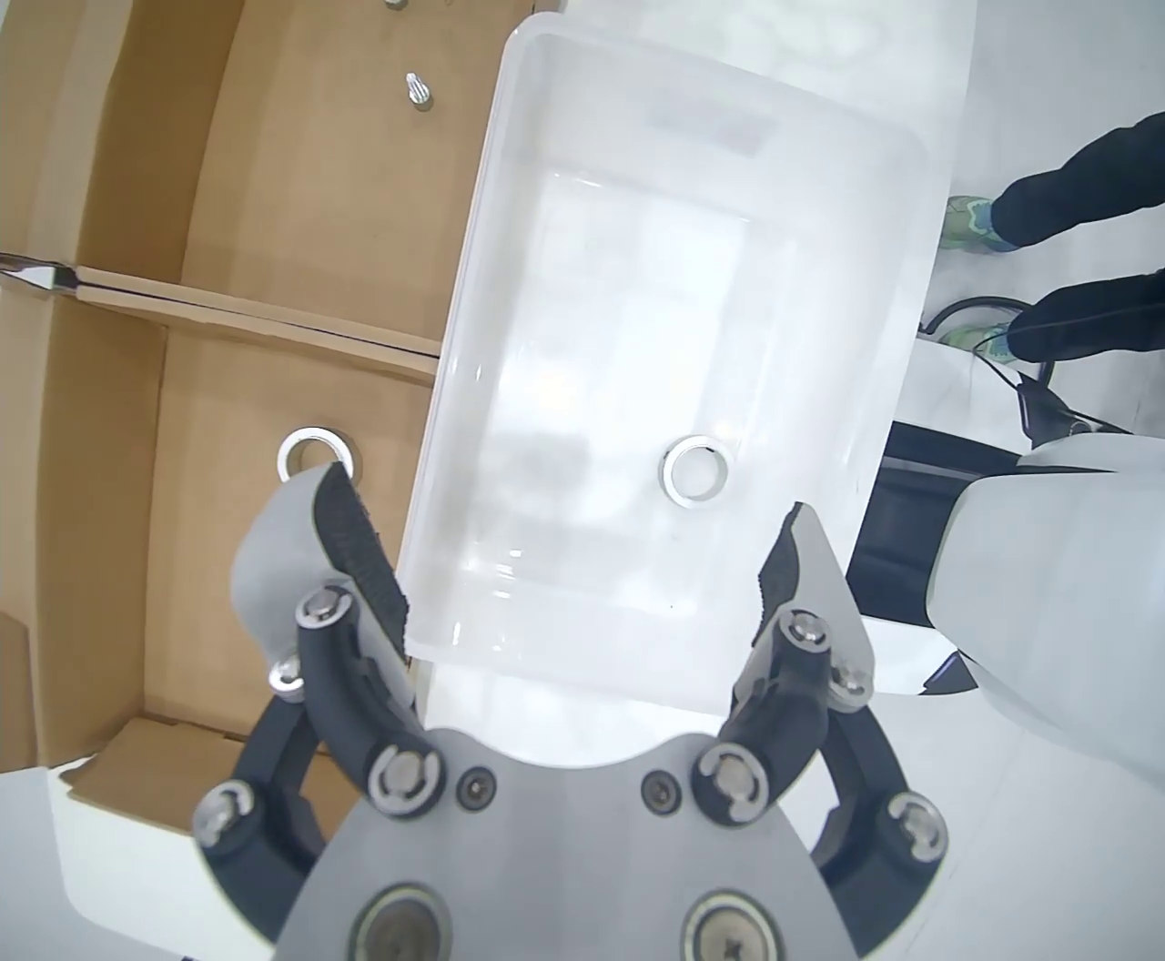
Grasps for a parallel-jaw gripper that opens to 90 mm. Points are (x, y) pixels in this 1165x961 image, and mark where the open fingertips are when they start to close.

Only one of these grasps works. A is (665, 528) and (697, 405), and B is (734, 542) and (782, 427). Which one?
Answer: A

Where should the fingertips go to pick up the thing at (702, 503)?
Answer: [[676, 519], [711, 421]]

